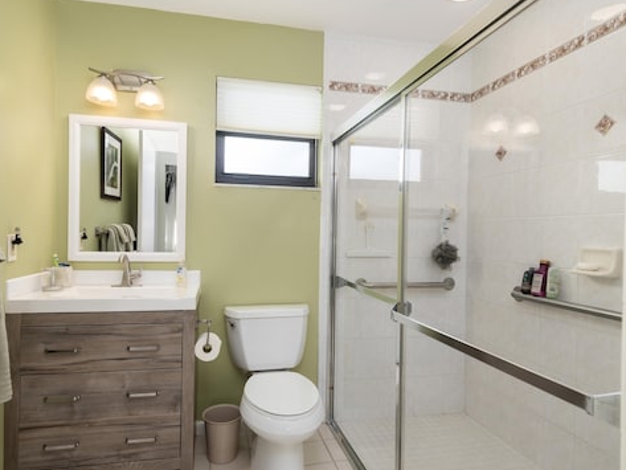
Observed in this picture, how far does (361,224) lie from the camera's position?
6.98ft

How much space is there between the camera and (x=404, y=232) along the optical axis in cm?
167

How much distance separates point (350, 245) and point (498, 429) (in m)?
1.13

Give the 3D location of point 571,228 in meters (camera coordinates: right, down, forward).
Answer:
(0.95, -0.02, 1.44)

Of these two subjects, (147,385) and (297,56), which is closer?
(147,385)

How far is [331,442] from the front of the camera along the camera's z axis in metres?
2.11

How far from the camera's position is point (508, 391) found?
5.21 feet

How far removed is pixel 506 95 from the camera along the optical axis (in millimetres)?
1757

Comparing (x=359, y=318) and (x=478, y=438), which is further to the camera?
(x=359, y=318)

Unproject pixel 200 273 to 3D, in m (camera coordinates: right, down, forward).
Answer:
(-0.66, 0.23, 2.13)

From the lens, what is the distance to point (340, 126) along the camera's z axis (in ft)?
7.33

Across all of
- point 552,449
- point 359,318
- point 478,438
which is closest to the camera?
point 552,449

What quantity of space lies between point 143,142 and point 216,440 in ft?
5.45

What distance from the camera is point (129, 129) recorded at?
2.06 meters

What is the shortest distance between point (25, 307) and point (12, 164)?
24.3 inches

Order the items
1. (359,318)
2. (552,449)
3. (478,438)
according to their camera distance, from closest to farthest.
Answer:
(552,449), (478,438), (359,318)

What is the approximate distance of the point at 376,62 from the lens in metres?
2.41

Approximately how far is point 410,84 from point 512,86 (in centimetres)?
52

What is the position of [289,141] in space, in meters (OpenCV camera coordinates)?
(-0.15, -0.57, 2.30)

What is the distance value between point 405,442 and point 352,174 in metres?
1.40

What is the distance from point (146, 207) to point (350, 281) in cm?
124

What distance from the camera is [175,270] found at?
2.11 meters
